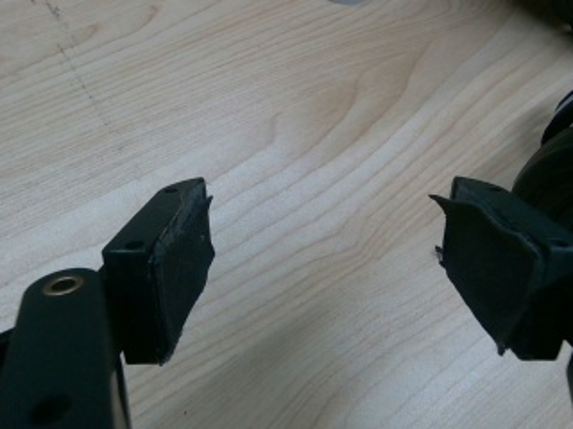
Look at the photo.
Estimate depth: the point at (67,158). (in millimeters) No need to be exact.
172
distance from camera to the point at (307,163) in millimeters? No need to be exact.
182
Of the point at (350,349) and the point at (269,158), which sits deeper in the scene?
point at (269,158)
